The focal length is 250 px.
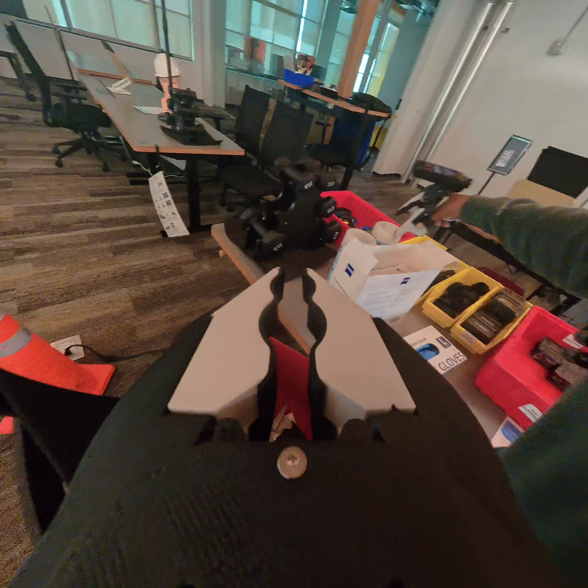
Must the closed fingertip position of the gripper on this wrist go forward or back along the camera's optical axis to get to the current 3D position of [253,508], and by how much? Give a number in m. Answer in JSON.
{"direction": "back", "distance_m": 0.109}

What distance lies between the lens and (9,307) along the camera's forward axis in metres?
1.333

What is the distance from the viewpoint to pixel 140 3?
15.828ft

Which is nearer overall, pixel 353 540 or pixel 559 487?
pixel 353 540

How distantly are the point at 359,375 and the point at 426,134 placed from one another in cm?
558.0

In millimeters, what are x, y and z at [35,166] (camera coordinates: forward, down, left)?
(2410, -1246, 2523)

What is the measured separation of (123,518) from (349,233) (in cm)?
64.8

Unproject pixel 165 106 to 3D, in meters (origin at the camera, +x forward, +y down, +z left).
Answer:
(2.247, -1.709, 1.170)

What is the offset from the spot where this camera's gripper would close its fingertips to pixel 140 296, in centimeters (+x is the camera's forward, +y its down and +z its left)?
(141.2, 3.3, 97.6)

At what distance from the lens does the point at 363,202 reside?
1.152 meters

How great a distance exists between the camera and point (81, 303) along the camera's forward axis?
1.443 meters

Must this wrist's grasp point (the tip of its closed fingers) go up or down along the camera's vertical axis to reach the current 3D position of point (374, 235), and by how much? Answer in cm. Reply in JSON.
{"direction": "up", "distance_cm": 15.6}

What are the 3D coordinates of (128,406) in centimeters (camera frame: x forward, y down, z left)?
(6.4, 2.9, 4.3)

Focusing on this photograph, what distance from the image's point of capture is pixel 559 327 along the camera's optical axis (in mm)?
763

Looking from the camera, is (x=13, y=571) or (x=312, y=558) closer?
(x=312, y=558)

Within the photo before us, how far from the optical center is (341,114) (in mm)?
2494

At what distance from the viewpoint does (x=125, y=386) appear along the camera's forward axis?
3.844ft

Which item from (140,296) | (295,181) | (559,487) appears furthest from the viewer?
(140,296)

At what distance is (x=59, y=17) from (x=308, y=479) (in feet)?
25.026

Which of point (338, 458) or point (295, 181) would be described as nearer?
point (338, 458)

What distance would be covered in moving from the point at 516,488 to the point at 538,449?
0.049m

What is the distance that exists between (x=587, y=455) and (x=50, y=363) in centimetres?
134.2

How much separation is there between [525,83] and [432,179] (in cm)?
483.6

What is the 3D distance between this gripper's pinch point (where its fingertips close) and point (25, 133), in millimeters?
4540

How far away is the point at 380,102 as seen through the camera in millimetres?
2469

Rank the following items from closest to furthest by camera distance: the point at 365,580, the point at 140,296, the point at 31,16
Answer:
the point at 365,580, the point at 140,296, the point at 31,16

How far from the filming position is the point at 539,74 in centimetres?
328.7
